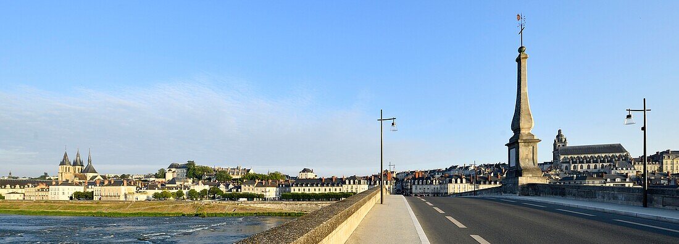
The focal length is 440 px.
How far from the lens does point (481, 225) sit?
12461mm

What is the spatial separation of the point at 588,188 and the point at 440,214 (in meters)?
12.0

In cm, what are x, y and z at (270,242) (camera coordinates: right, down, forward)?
(-75, 131, 480)

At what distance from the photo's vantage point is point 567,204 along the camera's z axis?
21.1 metres

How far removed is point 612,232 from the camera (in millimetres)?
10664

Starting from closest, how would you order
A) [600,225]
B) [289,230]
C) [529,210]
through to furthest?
[289,230] → [600,225] → [529,210]

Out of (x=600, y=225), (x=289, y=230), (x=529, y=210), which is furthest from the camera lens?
(x=529, y=210)

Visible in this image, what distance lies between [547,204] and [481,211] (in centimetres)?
650

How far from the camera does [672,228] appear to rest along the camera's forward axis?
37.9 feet

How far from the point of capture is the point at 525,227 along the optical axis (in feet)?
38.9

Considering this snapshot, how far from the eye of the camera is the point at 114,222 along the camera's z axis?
7369 centimetres

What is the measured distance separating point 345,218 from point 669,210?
13.9 meters

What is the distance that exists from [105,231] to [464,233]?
59.0 m

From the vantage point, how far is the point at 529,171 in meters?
30.3

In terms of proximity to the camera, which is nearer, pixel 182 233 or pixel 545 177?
pixel 545 177

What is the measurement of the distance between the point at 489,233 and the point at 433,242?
83.7 inches

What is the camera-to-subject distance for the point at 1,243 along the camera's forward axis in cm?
4566

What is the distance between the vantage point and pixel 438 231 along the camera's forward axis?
36.9 ft

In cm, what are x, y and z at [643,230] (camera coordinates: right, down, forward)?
(767, 273, 1117)

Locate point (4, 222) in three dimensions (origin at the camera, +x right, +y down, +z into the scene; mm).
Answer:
(-55313, 16517, 73125)

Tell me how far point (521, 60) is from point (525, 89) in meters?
2.15

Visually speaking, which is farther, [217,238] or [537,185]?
[217,238]

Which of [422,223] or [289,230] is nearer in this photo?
[289,230]
